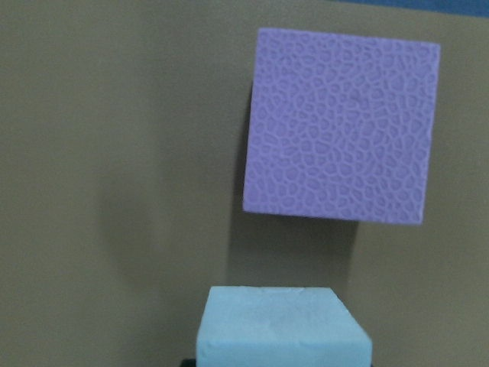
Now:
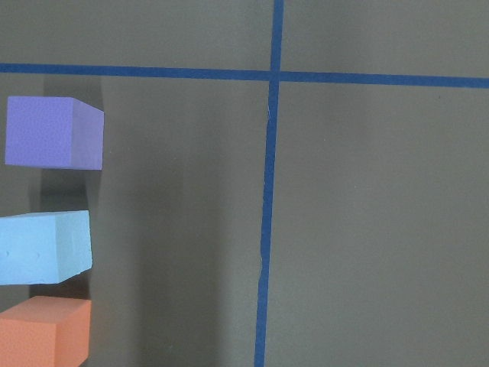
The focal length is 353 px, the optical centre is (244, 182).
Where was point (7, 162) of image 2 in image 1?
[248, 205]
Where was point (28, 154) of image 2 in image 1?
[310, 190]
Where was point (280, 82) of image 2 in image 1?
out of view
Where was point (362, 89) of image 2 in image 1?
out of view
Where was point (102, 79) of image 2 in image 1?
[375, 12]
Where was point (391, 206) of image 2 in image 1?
out of view
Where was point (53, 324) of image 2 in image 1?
out of view
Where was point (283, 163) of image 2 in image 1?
out of view
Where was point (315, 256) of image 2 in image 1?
out of view
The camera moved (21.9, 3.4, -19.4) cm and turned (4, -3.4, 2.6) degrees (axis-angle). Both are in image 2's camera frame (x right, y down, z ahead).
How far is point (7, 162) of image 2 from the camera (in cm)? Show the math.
In image 1: (248, 205)
Lens distortion: small
With the camera's turn undone = (248, 205) rotated by (-4, 3.4, -2.6) degrees = (271, 229)
Disparity in x = 271 - 7 = 264 px
Pixels from centre = 271 - 244 = 27 px
Depth = (focal length * move right - pixels from centre * move ahead) / disparity = (353 * 21.9 - 27 * (-19.4)) / 264 = (7730.7 - (-523.8)) / 264 = 8254.5 / 264 = 31.3 cm
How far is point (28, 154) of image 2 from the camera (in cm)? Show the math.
In image 1: (310, 190)
Lens distortion: small
With the camera's turn undone = (310, 190) rotated by (-4, 3.4, -2.6) degrees = (333, 211)
Disparity in x = 333 - 28 = 305 px
Pixels from centre = 333 - 244 = 89 px
Depth = (focal length * move right - pixels from centre * move ahead) / disparity = (353 * 21.9 - 89 * (-19.4)) / 305 = (7730.7 - (-1726.6)) / 305 = 9457.3 / 305 = 31.0 cm
